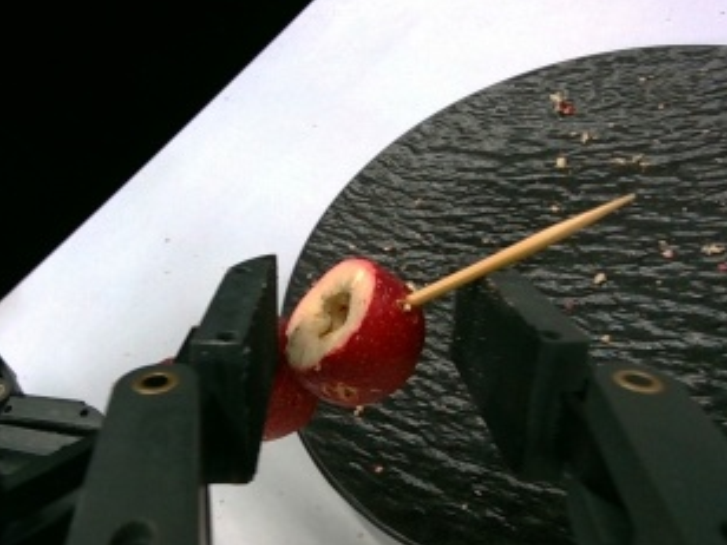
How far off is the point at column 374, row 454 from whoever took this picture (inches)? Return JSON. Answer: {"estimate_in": 6.4}
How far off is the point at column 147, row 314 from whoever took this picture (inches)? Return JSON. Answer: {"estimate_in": 12.6}
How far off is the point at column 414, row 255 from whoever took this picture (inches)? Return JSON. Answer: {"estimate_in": 8.7}
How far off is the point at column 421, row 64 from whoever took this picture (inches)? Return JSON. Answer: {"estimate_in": 13.6}
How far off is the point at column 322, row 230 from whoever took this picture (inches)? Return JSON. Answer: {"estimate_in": 9.6}
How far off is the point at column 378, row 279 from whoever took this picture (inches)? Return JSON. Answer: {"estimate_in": 3.7}
